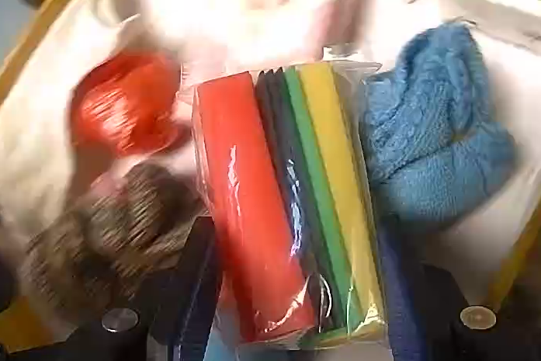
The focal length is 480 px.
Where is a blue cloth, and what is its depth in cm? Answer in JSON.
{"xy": [438, 151], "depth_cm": 14.1}
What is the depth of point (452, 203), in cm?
13.9
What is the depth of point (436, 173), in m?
0.14
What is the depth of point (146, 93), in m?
0.20
